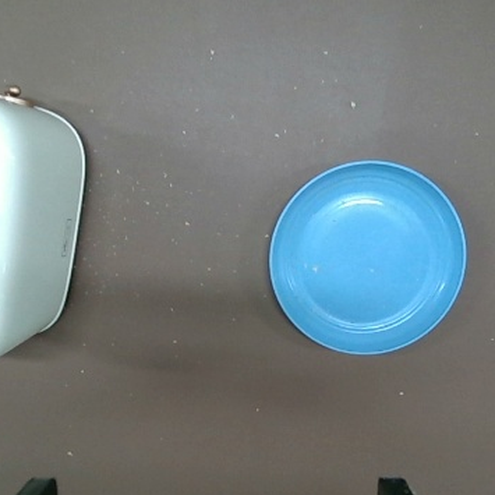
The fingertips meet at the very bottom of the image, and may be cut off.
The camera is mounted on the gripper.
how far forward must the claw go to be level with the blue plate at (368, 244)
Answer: ~40.5 cm.
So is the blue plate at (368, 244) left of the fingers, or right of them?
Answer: Right.
